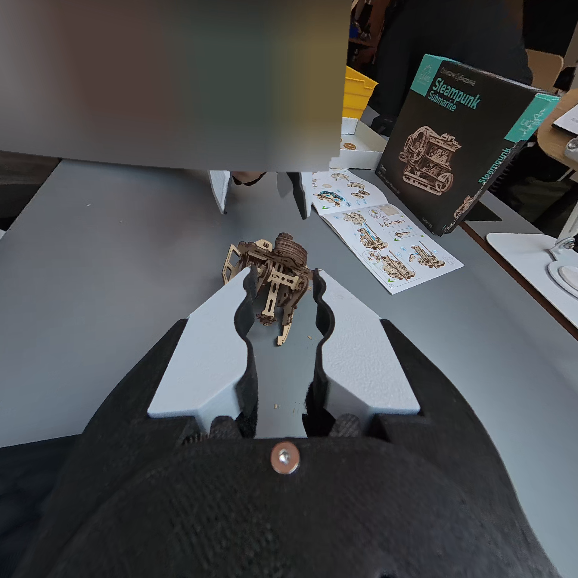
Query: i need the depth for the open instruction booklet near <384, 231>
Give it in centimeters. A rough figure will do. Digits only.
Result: 34
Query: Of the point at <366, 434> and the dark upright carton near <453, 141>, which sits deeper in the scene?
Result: dark upright carton near <453, 141>
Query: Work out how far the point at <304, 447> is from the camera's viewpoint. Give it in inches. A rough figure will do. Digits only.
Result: 2
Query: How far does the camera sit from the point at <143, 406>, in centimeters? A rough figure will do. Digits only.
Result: 6
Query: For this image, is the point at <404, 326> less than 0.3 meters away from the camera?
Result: yes
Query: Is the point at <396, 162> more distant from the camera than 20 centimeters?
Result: yes
